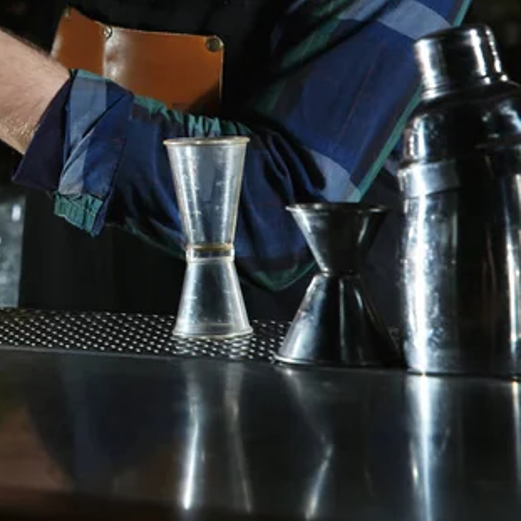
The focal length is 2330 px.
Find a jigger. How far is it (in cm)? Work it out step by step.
Pixel: (210, 235)
Edge pixels: (206, 139), (213, 337)
Size in pixels = sqrt((213 - 206)^2 + (337 - 139)^2) = 198 px
Real size ≈ 9.8 cm
Distance = focal length * real size / size in pixels = 2330 * 9.8 / 198 = 115.3 cm
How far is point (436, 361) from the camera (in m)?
1.035
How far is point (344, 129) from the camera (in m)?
1.360
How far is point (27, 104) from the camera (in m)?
1.329
